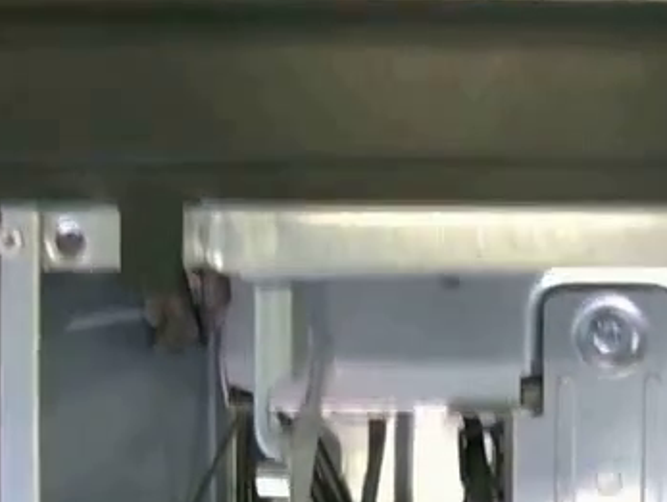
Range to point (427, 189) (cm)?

Roughly 12.2 cm from the viewpoint.

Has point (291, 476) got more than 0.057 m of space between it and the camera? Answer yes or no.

Yes

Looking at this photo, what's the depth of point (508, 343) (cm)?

18.7 cm, roughly.

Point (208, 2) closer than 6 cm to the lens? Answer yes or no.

No

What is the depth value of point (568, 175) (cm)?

That's 11.9 cm.

